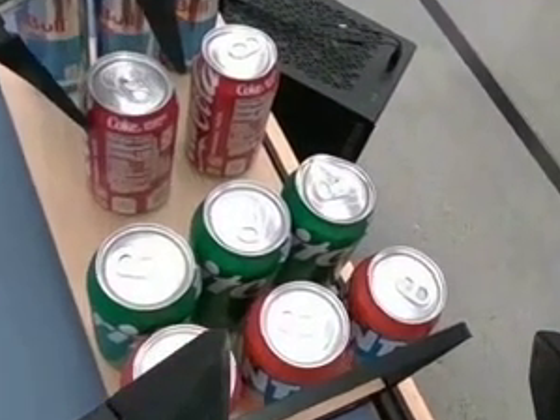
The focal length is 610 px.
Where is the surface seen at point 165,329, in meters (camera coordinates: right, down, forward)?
(-0.062, 0.066, 0.336)

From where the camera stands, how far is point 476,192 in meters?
1.79

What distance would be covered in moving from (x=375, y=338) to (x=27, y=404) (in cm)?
26.6

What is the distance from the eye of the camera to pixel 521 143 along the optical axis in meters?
1.95

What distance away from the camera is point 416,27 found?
2148mm

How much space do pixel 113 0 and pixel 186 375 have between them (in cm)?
47.0

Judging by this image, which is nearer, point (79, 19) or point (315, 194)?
point (315, 194)

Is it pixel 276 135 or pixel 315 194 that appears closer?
pixel 315 194

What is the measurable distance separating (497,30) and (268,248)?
215.4 cm

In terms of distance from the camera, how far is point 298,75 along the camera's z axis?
3.561ft

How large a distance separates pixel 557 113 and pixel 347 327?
1994 millimetres

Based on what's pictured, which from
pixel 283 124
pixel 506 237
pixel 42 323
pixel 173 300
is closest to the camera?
pixel 173 300

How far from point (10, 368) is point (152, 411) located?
17.60 inches

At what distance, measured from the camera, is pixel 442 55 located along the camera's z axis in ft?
6.88

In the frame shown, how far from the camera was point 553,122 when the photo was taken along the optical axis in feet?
6.71

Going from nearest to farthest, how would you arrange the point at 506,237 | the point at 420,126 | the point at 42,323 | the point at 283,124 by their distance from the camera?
the point at 42,323, the point at 283,124, the point at 506,237, the point at 420,126

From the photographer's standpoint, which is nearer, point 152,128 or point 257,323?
point 257,323

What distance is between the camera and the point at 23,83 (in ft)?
1.83

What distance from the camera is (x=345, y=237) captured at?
41.2 centimetres

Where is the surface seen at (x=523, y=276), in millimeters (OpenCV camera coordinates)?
(691, 188, 1652)

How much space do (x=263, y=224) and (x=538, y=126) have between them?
1.88 metres

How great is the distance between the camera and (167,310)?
346mm

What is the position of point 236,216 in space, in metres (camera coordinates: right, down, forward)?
(-0.026, 0.005, 0.386)
